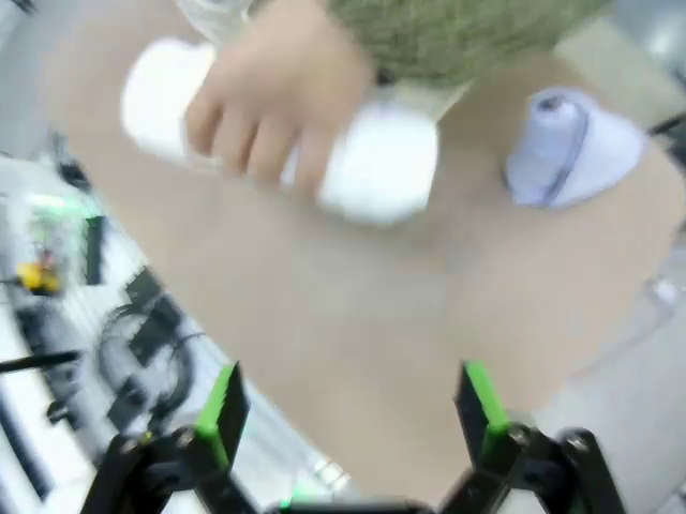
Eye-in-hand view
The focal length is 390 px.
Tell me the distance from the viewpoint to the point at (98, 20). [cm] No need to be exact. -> 60 centimeters.
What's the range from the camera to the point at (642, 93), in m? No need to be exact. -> 1.10 meters.
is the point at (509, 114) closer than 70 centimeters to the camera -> Yes.
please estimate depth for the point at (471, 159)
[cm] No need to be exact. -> 43 centimeters.
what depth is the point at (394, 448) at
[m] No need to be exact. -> 0.43 meters.
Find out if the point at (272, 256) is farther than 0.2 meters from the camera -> Yes.
